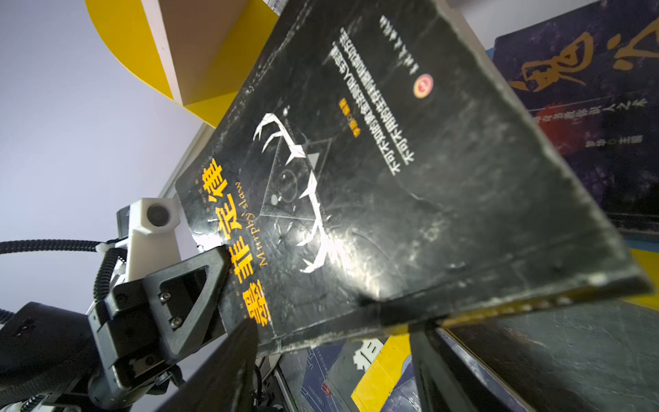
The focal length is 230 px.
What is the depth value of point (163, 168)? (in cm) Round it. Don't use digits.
Fifty-nine centimetres
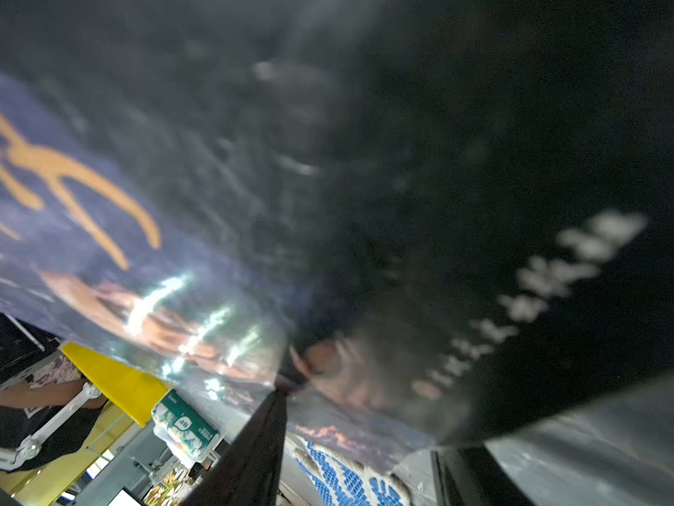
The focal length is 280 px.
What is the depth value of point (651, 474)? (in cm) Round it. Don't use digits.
Six centimetres
